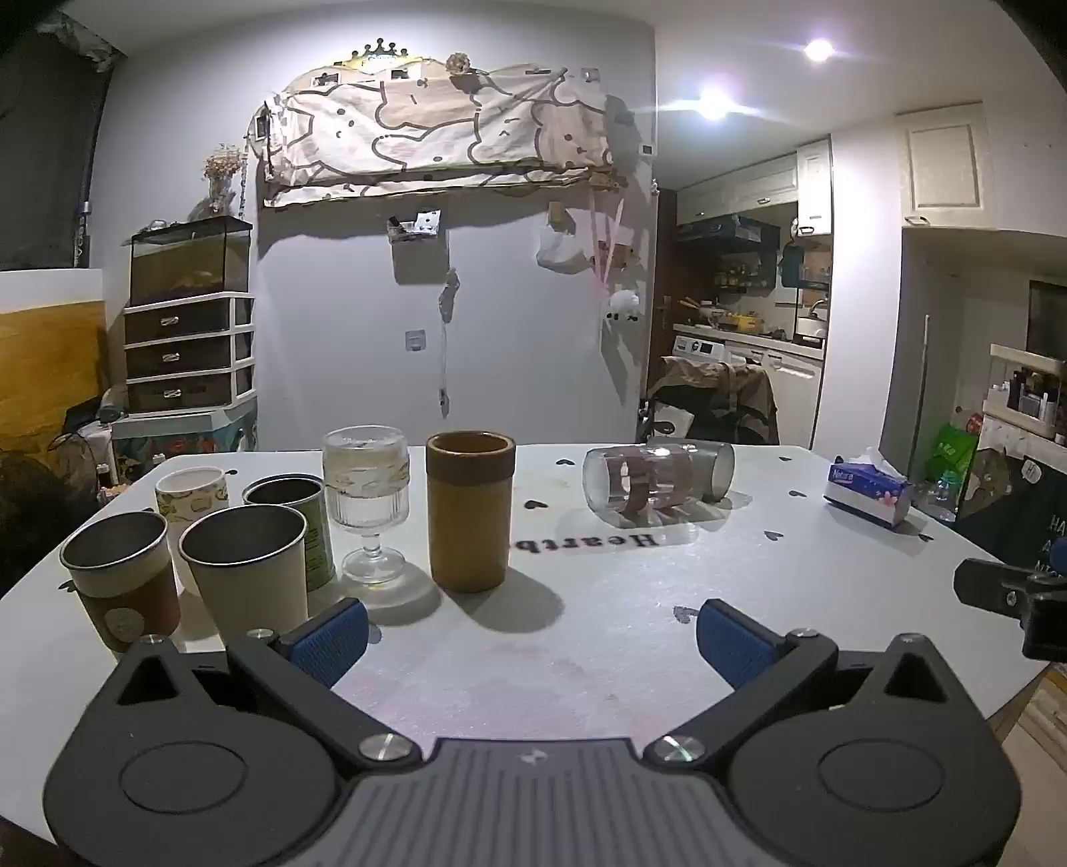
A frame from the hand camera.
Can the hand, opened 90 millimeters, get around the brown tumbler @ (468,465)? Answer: Yes
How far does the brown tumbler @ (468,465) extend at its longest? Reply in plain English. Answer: The longest measurement of the brown tumbler @ (468,465) is around 134 millimeters.
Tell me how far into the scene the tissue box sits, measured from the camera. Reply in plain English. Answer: The picture puts the tissue box at a depth of 567 millimeters.
